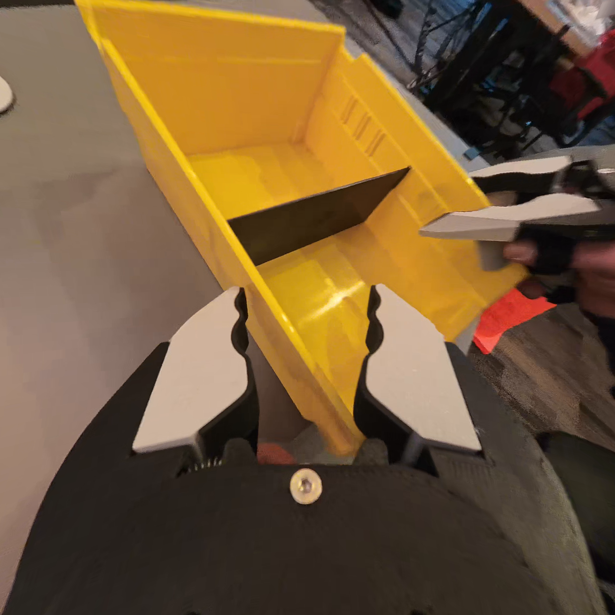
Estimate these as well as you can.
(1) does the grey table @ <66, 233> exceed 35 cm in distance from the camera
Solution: No
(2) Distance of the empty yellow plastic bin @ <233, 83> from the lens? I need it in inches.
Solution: About 8.0 in
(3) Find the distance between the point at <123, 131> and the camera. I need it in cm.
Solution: About 24.1 cm
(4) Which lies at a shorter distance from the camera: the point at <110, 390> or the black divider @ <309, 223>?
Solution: The point at <110, 390>
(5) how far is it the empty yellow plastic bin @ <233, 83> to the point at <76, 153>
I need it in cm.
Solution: About 14.5 cm
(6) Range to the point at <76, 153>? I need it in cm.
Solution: About 21.8 cm
